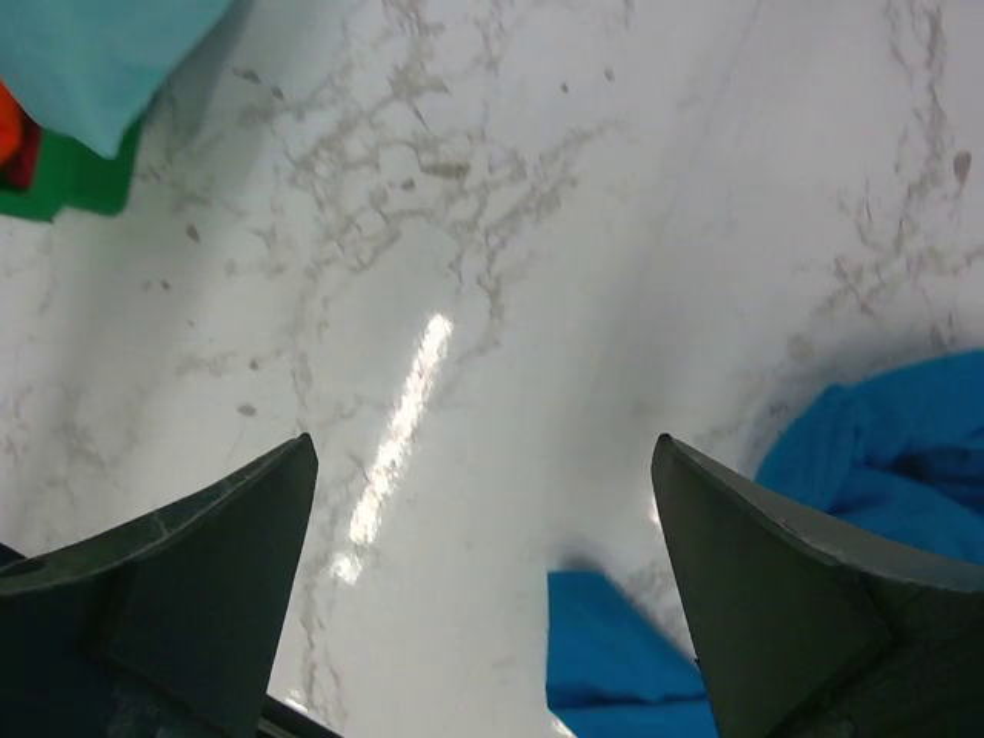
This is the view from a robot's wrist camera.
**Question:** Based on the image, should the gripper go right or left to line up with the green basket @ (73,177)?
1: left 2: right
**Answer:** 1

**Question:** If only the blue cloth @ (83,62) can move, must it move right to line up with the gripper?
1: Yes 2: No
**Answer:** 1

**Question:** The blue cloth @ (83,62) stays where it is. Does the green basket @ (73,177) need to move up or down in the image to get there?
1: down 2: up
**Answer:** 2

